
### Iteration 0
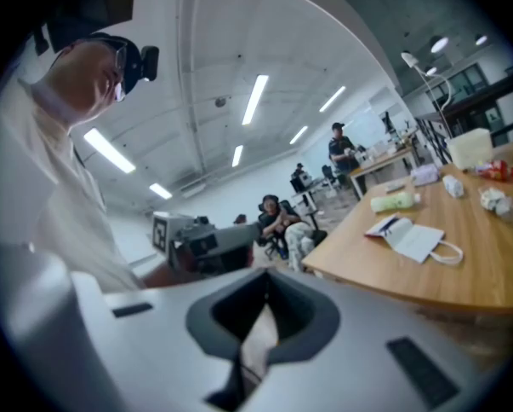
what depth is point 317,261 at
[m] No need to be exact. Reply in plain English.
Depth: 0.4 m.
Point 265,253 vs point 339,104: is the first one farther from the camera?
nope
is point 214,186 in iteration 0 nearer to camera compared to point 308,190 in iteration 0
nope

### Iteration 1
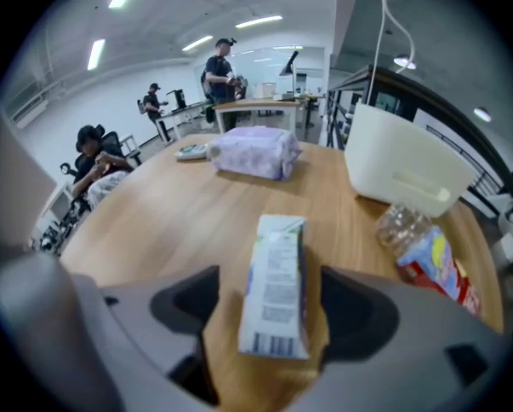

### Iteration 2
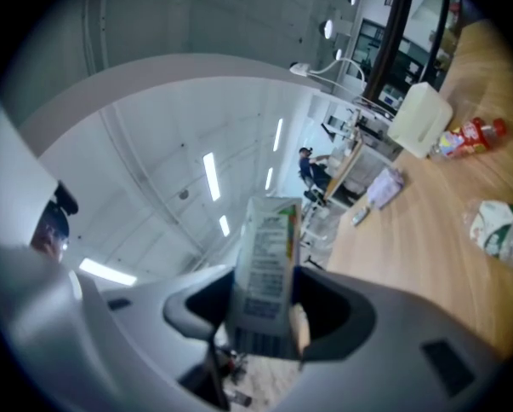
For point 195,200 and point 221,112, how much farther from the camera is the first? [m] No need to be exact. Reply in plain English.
Roughly 0.8 m farther from the camera.
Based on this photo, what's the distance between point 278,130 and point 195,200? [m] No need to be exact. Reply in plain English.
It comes to 3.6 m.

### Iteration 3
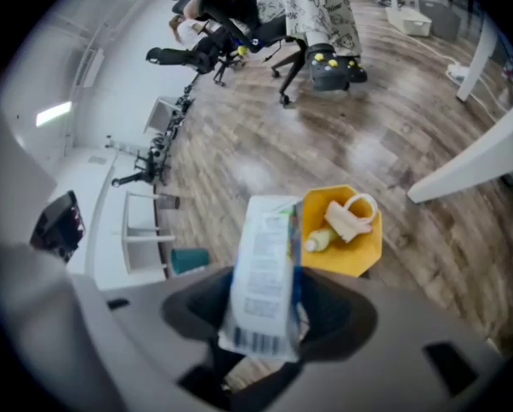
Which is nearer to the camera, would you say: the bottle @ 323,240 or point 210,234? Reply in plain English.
Closer: the bottle @ 323,240
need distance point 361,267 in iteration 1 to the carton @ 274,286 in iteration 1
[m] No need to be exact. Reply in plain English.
It's about 0.1 m.
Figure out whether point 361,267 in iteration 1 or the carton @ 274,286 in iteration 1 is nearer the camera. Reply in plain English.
The carton @ 274,286 in iteration 1 is closest.
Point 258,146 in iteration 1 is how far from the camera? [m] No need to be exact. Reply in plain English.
About 0.2 m.
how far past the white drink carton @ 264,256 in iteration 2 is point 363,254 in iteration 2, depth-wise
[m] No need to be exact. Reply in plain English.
0.3 m.
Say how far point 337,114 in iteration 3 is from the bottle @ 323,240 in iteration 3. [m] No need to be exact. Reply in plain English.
They're about 0.6 m apart.
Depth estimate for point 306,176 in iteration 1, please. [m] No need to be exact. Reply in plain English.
Maybe 0.2 m.
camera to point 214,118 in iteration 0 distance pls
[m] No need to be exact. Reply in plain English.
The camera is 3.0 m from point 214,118 in iteration 0.
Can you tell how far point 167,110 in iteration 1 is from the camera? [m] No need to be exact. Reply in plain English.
3.2 m, roughly.
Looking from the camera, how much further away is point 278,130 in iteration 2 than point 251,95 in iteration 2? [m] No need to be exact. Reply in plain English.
About 0.9 m.
